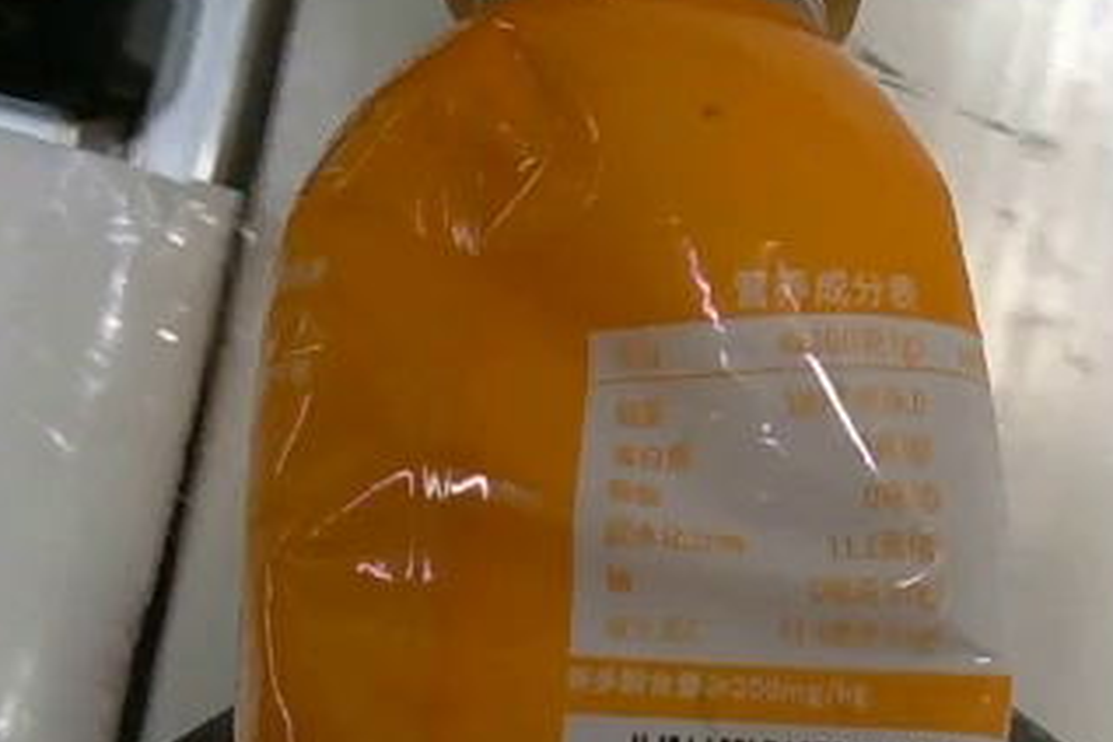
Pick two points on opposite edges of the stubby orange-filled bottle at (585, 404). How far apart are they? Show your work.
True size ≈ 5.4 cm
Endpoints: (265, 393), (992, 420)
Apparent size = √((992 − 265)² + (420 − 393)²) = 728 px
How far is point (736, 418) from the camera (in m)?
0.097
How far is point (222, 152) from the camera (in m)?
0.163
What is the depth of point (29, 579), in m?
0.163
